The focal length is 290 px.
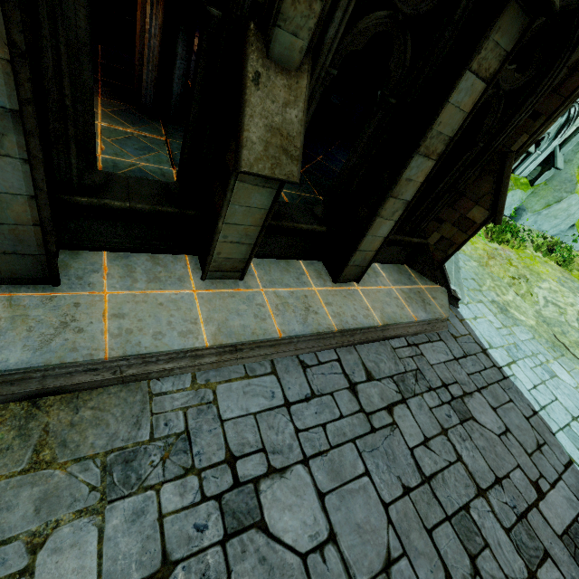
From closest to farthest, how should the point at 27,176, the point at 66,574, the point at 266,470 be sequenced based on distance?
the point at 66,574 → the point at 27,176 → the point at 266,470

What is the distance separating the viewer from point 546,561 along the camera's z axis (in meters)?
4.07

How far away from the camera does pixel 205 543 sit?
277cm

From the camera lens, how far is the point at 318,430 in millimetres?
3984

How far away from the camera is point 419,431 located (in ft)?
15.3

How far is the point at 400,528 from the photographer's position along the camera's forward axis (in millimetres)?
3570

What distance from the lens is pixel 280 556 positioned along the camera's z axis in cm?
293

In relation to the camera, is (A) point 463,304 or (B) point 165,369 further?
(A) point 463,304

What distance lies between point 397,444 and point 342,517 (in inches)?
55.8

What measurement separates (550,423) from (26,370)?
29.8 feet

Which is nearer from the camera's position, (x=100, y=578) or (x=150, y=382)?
(x=100, y=578)

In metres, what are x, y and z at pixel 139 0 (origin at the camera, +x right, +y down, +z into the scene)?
(-2.58, -4.98, 4.99)

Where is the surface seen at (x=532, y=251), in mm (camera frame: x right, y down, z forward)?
(10410, -1648, 12406)

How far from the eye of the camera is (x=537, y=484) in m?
4.94

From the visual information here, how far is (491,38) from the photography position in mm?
3549

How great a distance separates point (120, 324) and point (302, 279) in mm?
3123

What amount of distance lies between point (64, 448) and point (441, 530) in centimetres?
455

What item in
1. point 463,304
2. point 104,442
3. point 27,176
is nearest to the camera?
point 27,176

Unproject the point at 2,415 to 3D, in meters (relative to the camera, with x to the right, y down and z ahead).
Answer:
(-2.77, 1.22, 2.79)

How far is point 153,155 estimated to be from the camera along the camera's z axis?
521 centimetres

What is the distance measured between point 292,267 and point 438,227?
3.87 meters

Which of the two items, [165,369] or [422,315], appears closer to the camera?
[165,369]

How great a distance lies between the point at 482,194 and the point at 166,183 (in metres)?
6.31
